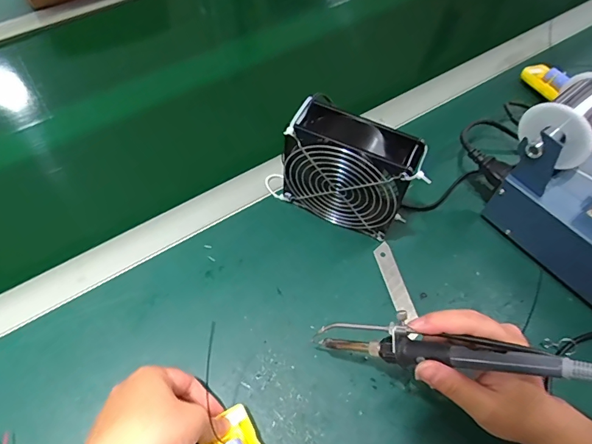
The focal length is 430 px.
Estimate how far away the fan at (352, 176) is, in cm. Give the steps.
Endpoints: (291, 120), (430, 183)
Physical size ≈ 15.5 cm
Size in the image = √((430 - 291)² + (183 - 120)²) = 153 px
Distance = focal length × physical size / size in the image = 430 × 15.5 / 153 = 43.6 cm
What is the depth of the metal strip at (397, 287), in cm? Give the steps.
Endpoints: (378, 245), (409, 320)
Physical size ≈ 8.2 cm
Size in the image = √((409 - 378)² + (320 - 245)²) = 81 px
Distance = focal length × physical size / size in the image = 430 × 8.2 / 81 = 43.5 cm
